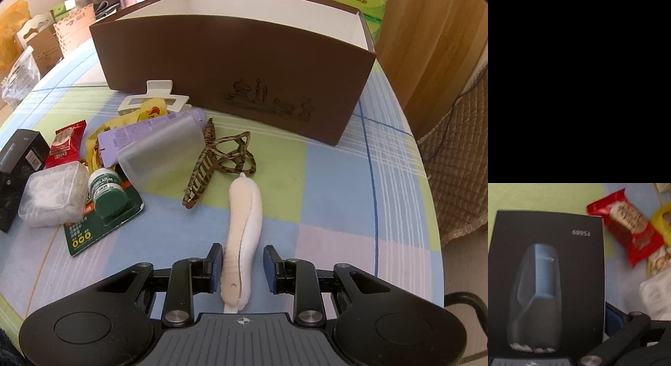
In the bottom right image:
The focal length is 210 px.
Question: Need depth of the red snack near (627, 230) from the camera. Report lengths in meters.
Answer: about 0.175 m

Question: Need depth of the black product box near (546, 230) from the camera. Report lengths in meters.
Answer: about 0.137 m

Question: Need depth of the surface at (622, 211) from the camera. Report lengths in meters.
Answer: about 0.181 m

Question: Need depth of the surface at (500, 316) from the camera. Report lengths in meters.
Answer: about 0.115 m

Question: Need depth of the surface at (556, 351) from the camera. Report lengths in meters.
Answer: about 0.116 m

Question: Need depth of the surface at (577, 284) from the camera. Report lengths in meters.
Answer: about 0.131 m

